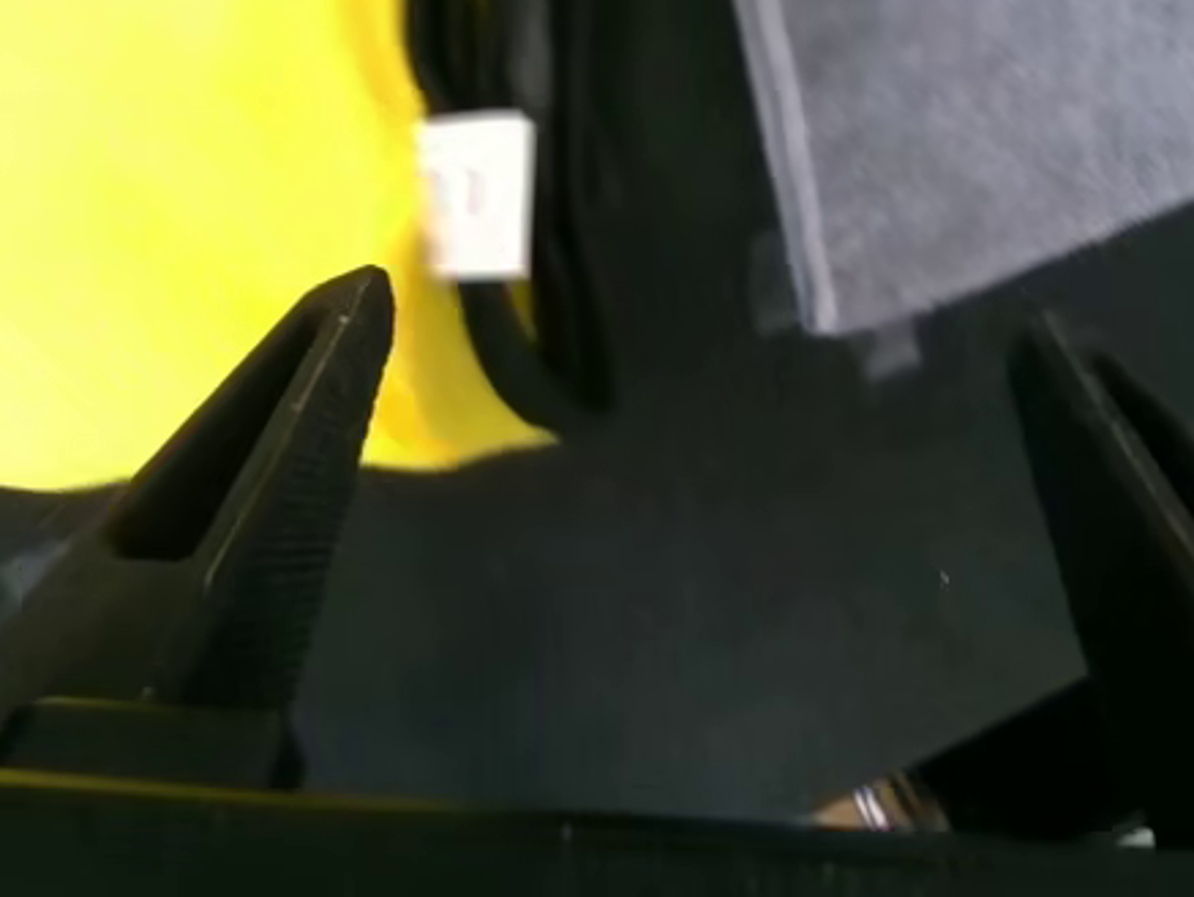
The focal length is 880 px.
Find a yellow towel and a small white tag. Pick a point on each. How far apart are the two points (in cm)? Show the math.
Yellow towel: at (91, 102), depth ≈ 15.4 cm
Small white tag: at (478, 145), depth ≈ 13.0 cm
Offset across the image ≈ 7.3 cm
Depth offset = 15.4 - 13.0 = 2.4 cm
Straight-line distance = √(offset across the image² + depth offset²) = √(7.3² + 2.4²) = 7.7 cm
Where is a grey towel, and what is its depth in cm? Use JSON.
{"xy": [1034, 74], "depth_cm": 21.6}
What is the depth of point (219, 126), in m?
0.160
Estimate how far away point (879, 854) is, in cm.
5.2
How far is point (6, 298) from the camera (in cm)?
16.1
